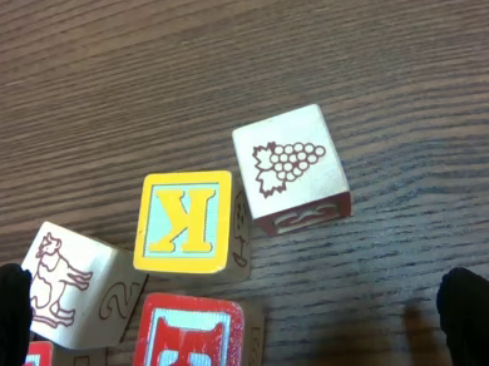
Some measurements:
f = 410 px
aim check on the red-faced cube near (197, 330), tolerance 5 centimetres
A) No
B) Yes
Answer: B
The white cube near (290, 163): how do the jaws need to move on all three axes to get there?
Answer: 1.3 centimetres right, 1.3 centimetres up, 3.8 centimetres forward
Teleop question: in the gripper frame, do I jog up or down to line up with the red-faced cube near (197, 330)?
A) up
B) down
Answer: B
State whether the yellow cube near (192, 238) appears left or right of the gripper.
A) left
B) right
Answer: A
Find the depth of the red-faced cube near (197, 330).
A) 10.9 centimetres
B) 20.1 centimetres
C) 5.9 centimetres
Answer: A
